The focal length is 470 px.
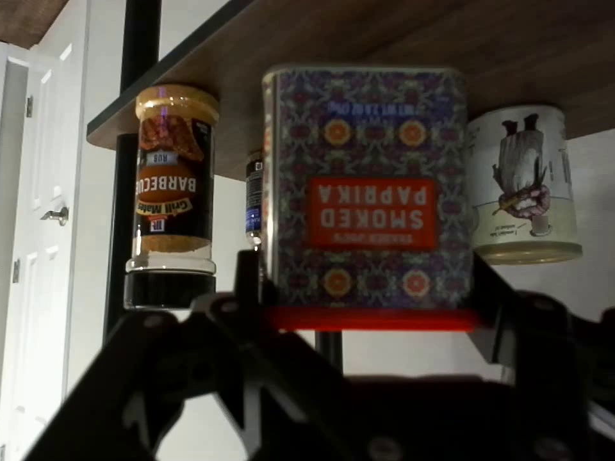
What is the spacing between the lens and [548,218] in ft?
1.022

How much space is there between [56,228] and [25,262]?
381mm

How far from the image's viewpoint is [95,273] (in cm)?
133.4

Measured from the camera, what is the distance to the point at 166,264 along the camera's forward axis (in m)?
0.267

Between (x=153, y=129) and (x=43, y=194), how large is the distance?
1779 millimetres

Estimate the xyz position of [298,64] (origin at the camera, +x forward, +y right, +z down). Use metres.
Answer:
(0.141, -0.003, -0.050)

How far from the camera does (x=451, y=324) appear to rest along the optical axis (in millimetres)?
137

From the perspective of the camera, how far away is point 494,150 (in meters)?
0.329

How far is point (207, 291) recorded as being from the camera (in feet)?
0.915

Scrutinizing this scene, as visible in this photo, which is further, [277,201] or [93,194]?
[93,194]

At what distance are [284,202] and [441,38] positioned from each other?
0.164 meters

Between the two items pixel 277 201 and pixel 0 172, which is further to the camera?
pixel 0 172

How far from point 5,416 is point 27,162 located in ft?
3.548

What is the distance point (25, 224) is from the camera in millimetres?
1937

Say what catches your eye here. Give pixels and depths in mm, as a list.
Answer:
- paprika tin (368, 193): 139 mm

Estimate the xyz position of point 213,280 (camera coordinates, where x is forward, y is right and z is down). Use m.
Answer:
(0.288, -0.058, 0.031)

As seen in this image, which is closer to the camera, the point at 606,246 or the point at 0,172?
the point at 606,246

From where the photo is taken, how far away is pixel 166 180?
275 millimetres
